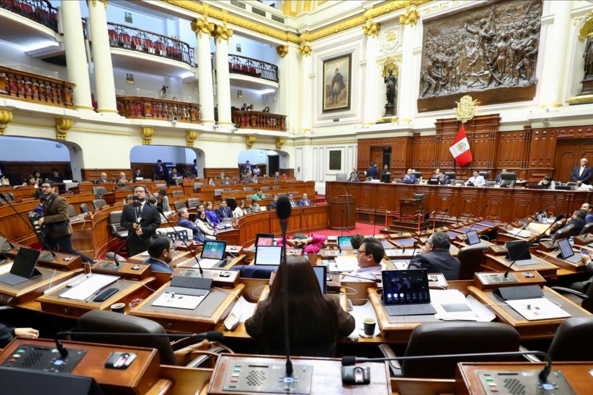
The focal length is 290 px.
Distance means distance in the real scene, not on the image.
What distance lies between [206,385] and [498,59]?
11904 millimetres

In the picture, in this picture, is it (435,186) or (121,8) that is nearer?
(435,186)

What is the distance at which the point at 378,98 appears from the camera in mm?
12203

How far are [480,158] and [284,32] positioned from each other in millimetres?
10444

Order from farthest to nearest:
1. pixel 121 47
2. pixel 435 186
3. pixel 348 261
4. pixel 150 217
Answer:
1. pixel 121 47
2. pixel 435 186
3. pixel 150 217
4. pixel 348 261

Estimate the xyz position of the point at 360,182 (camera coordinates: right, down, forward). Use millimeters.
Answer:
(2199, -518, 9906)

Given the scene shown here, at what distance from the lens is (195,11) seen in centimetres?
1121

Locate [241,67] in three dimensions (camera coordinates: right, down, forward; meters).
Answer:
(-2.61, -6.21, 13.80)

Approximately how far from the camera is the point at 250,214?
6.84 m

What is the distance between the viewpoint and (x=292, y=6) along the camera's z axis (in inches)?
563

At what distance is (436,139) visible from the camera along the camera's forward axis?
10.8 meters

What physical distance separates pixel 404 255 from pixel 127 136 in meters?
10.3

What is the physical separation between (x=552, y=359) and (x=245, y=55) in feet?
57.4

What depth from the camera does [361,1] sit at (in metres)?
12.2

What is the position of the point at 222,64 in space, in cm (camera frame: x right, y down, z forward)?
(-311, -561, 1214)

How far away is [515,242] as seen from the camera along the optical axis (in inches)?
120

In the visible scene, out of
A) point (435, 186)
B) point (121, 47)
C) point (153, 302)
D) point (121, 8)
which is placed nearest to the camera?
point (153, 302)

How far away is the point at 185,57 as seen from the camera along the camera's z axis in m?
12.4

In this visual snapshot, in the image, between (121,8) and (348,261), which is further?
(121,8)

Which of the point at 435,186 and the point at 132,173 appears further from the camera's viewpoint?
the point at 132,173

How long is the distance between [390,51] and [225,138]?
7782mm

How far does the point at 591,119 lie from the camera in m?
8.02

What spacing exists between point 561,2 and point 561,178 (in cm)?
503
